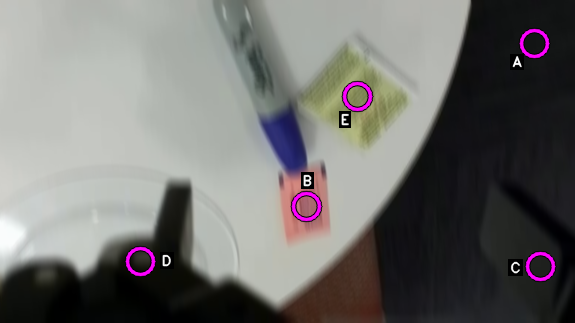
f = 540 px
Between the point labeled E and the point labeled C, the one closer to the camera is the point labeled C.
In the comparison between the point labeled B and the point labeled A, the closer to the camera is the point labeled B.
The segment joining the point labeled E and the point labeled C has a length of 24.7 centimetres.
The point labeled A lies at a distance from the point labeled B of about 112.1 centimetres.
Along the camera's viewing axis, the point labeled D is 11.1 centimetres out.
